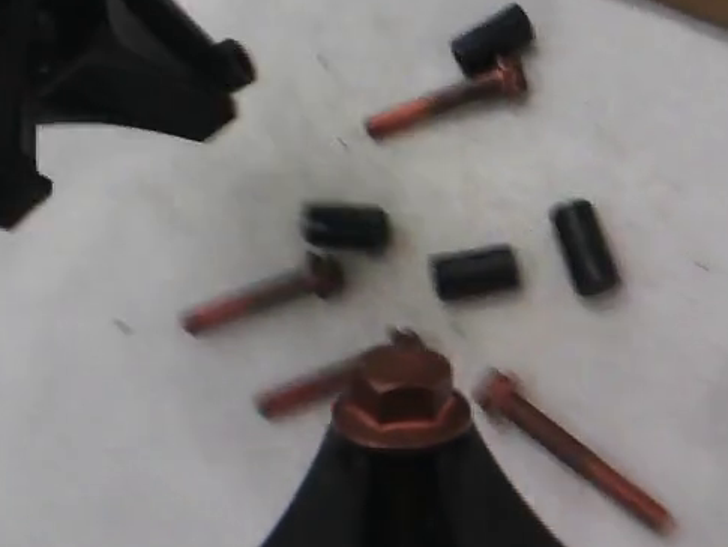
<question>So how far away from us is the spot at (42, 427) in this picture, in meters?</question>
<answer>0.317 m</answer>
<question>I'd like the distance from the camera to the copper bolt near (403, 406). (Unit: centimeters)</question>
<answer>9.8 cm</answer>
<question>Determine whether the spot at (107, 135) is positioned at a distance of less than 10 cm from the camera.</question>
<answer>No</answer>
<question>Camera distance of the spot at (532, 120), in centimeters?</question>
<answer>29.9 cm</answer>
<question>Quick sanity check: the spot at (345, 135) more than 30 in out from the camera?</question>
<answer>No</answer>
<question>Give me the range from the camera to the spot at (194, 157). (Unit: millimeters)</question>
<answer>329 mm</answer>
